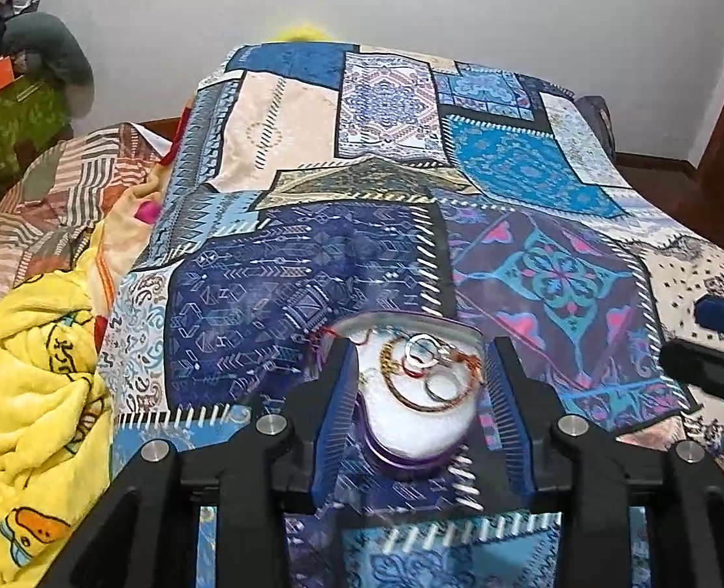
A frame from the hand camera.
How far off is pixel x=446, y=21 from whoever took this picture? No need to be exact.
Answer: Roughly 1164 mm from the viewpoint.
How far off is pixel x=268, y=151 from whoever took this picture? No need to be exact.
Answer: Roughly 526 mm from the viewpoint.
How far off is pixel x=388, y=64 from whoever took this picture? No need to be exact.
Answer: Roughly 673 mm from the viewpoint.
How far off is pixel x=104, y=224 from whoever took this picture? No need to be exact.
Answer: Roughly 467 mm from the viewpoint.
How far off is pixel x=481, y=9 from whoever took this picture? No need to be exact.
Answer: Roughly 1122 mm from the viewpoint.
